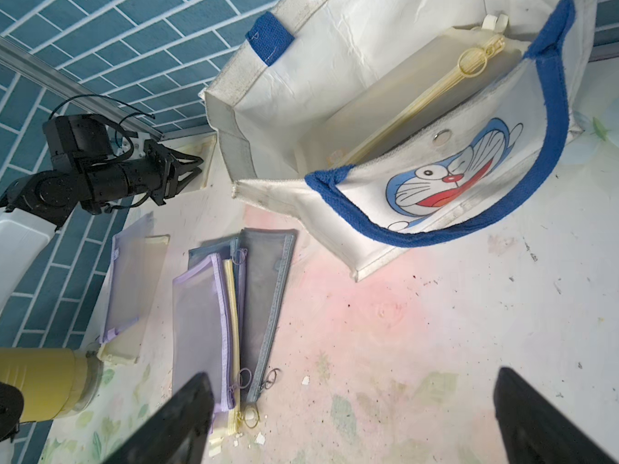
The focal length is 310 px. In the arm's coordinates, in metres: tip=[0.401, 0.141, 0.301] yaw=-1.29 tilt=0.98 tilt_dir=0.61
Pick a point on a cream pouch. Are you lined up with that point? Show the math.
Cream pouch: at (401, 94)
Going straight down, the gripper lands at: (464, 369)
Offset right in the picture ≈ -0.011 m
Offset up in the picture ≈ 0.251 m
Picture right, in the arm's axes = (cos(yaw), sin(yaw)) = (cos(-1.29), sin(-1.29)) = (0.277, -0.961)
Picture up, in the arm's axes = (-sin(yaw), cos(yaw)) = (0.961, 0.277)
Move = offset right * picture right + offset up * picture up = -0.011 * (0.277, -0.961) + 0.251 * (0.961, 0.277) = (0.238, 0.080) m
New position = tip + move = (0.401, 0.141) + (0.238, 0.080) = (0.639, 0.221) m
Length of the move = sqrt(0.238^2 + 0.080^2) = 0.251 m
Lined up (within 0.02 m)? 0.251 >= 0.02, so no
